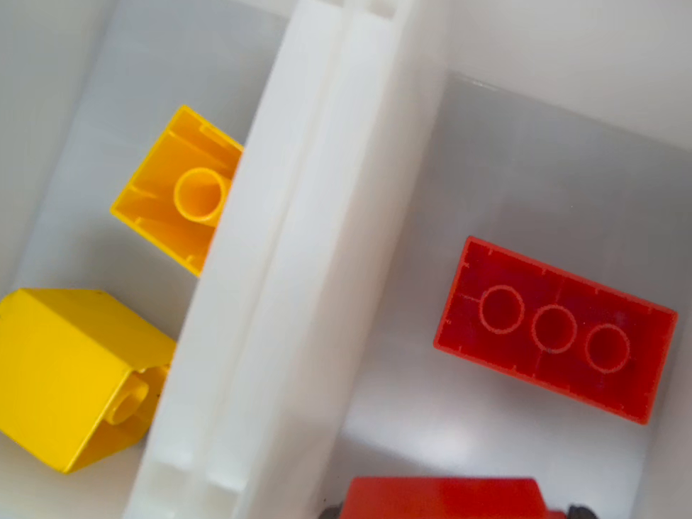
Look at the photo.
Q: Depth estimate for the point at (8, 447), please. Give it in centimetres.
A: 16.1
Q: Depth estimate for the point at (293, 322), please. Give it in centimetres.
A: 8.9
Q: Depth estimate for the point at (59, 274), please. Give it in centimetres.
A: 18.8
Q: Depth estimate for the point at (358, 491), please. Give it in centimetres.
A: 9.7
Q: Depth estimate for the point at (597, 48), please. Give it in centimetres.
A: 11.3
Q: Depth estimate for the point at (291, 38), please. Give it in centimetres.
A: 9.3
